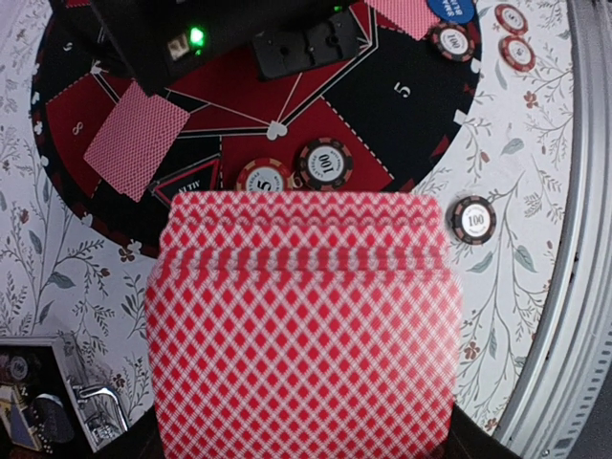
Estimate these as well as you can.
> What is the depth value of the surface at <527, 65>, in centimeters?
I'd say 23.6 cm.
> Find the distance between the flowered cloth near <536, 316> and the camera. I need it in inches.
Roughly 9.5 in from the viewpoint.
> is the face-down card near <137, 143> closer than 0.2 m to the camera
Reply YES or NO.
NO.
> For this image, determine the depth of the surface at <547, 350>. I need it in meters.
It's about 0.239 m away.
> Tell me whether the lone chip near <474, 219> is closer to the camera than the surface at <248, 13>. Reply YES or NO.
NO.
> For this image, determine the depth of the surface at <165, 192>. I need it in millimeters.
I'd say 250 mm.
